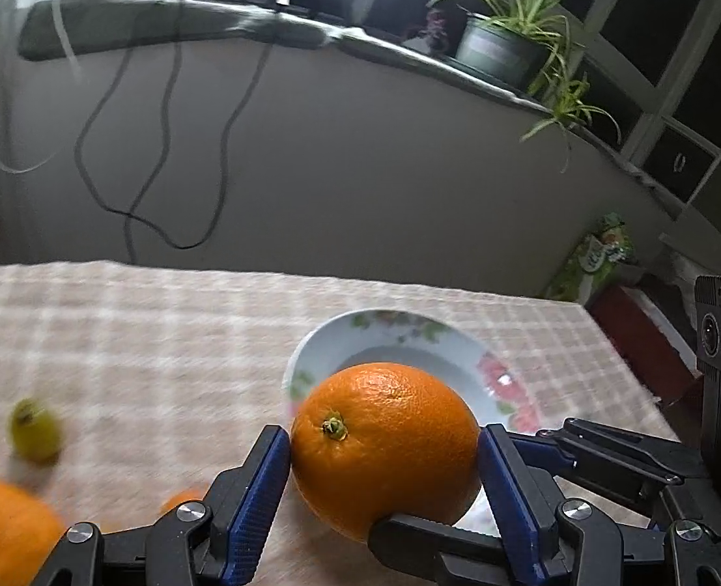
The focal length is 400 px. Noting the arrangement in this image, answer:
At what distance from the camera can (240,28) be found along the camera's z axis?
0.40 meters

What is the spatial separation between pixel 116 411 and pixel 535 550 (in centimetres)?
22.2

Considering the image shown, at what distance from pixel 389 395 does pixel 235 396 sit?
5.80 inches

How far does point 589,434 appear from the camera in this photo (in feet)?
0.49

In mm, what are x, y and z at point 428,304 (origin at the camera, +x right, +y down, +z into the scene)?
(64, 10, 375)

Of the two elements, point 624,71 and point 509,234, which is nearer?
point 509,234

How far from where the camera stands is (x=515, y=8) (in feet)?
1.82

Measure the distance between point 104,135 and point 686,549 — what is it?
0.60m

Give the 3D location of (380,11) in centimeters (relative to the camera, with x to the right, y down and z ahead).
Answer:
(4.5, -89.2, 103.7)

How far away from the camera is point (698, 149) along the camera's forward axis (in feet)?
4.70

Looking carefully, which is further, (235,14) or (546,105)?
(546,105)

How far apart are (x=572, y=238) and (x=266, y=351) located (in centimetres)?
84.5

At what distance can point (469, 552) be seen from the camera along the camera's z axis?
80 mm

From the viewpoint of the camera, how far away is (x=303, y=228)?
64.3cm

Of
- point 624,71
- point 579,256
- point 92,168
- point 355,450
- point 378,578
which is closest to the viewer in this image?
point 355,450

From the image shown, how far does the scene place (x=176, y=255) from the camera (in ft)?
1.90

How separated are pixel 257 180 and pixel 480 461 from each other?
534 mm

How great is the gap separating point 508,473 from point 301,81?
20.55 inches

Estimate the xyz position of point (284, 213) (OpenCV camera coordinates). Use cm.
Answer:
(-11.9, -12.5, 61.4)

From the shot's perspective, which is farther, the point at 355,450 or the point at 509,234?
the point at 509,234

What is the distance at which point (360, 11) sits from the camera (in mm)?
1032

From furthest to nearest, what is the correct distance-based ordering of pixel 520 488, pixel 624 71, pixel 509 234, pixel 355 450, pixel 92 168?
pixel 624 71
pixel 509 234
pixel 92 168
pixel 355 450
pixel 520 488

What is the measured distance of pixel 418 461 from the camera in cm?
10.7
